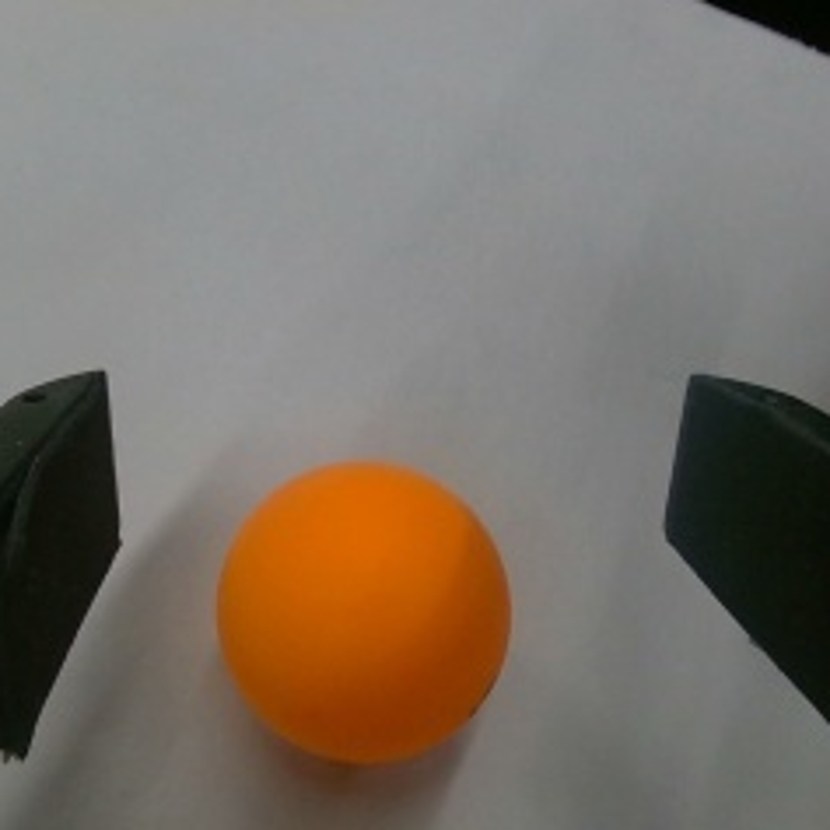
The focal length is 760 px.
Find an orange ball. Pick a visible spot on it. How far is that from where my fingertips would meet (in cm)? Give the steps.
Where the fingertips would meet: at (383, 423), depth ≈ 11.2 cm
Orange ball: at (365, 611), depth ≈ 9.1 cm
Forward = object depth - fingertip depth = 9.1 - 11.2 = -2.1 cm
Right of the fingertips ≈ -0.4 cm
Down from the fingertips ≈ 2.2 cm
Distance = √(forward² + right² + down²) = √((-2.1)² + (-0.4)² + 2.2²) = 3.1 cm
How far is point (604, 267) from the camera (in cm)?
18.5
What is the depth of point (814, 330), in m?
0.186
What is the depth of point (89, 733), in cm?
11.2
